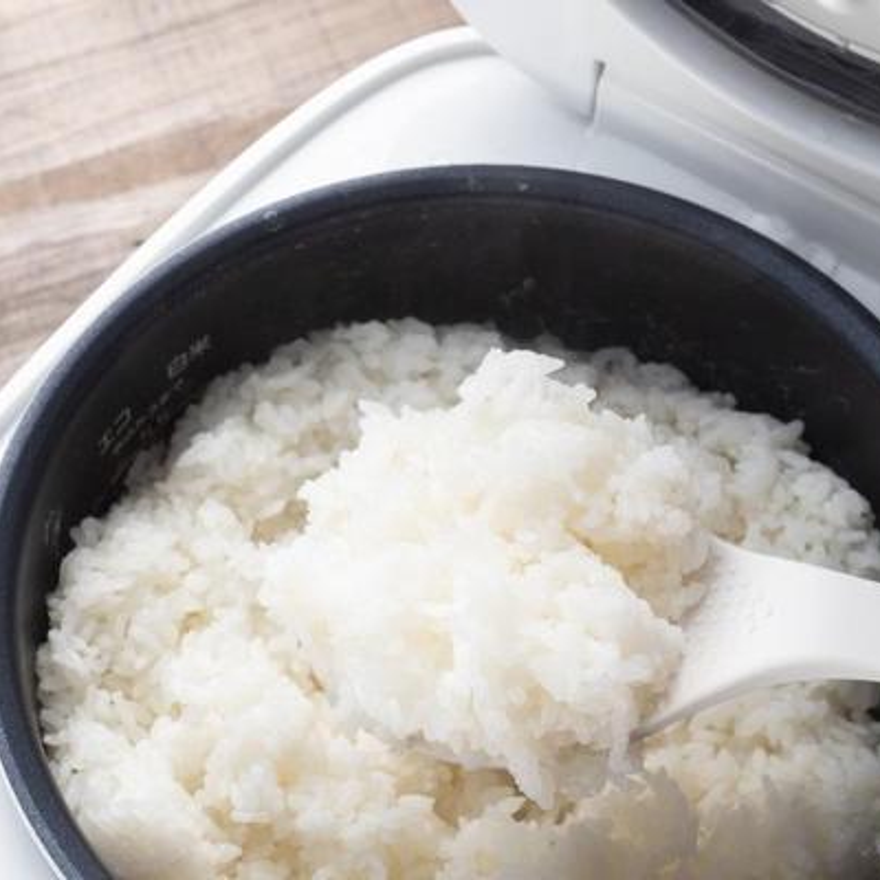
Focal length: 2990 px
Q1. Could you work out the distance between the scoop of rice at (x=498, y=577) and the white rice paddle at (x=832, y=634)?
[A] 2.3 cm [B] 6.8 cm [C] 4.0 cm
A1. B

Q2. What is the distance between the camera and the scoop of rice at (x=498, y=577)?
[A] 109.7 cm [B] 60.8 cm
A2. B

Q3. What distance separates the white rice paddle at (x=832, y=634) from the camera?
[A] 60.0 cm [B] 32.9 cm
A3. A

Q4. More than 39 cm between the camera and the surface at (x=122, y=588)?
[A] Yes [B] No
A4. A

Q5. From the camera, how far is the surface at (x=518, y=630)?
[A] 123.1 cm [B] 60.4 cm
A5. B

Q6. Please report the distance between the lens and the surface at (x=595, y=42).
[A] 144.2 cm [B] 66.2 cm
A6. B

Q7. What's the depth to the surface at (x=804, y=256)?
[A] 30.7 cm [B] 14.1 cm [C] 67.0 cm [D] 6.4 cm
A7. C

